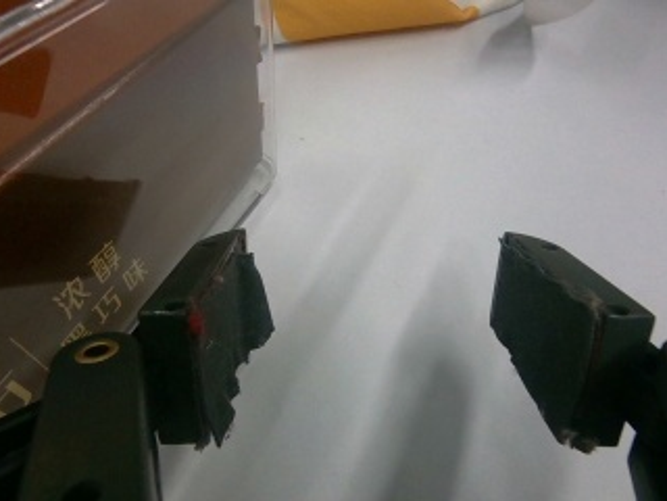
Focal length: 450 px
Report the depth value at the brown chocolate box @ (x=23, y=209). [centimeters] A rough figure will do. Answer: 7 cm
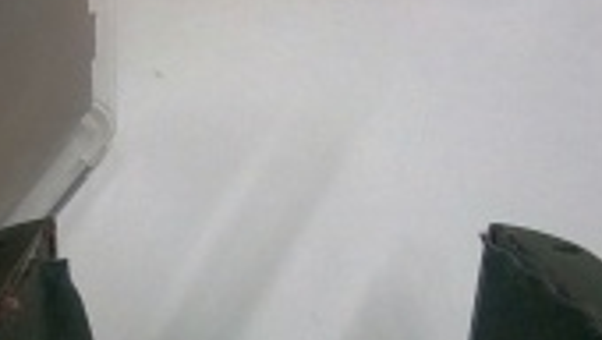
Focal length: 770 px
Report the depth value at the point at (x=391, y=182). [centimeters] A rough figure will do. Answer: 15 cm
